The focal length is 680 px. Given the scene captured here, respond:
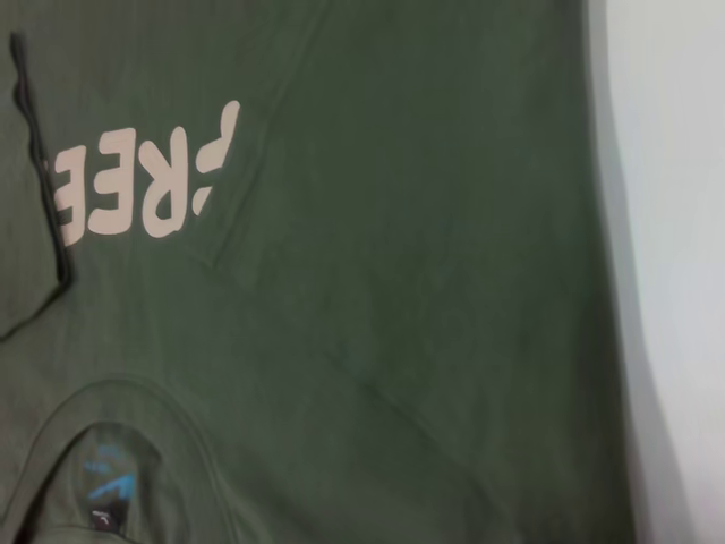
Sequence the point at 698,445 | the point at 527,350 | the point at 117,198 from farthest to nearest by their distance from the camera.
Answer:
1. the point at 117,198
2. the point at 527,350
3. the point at 698,445

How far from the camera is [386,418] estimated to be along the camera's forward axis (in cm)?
23.4

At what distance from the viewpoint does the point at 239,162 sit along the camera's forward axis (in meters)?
0.295

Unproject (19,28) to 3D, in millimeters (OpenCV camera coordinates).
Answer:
(-216, -152, 428)

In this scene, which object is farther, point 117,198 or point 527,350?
point 117,198

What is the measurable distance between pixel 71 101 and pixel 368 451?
0.269 metres

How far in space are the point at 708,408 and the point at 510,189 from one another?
8.3 centimetres

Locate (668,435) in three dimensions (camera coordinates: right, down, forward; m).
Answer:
(0.079, 0.042, 0.183)

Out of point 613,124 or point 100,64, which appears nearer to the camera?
point 613,124

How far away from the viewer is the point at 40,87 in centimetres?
40.4

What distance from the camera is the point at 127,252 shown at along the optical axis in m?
0.336

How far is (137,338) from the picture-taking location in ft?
1.061

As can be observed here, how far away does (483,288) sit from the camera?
0.712 ft

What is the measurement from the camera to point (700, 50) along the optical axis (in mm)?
189

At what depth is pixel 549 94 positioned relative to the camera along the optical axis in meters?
0.210

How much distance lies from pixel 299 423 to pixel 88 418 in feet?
0.444

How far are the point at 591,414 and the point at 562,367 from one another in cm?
1.5

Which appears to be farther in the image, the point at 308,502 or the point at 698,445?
the point at 308,502

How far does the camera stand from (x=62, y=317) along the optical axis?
1.191 ft

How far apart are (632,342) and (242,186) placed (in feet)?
0.563

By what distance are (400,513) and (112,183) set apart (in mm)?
225

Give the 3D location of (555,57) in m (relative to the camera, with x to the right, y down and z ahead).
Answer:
(0.056, -0.066, 0.210)

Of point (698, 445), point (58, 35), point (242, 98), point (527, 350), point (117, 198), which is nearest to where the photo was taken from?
point (698, 445)
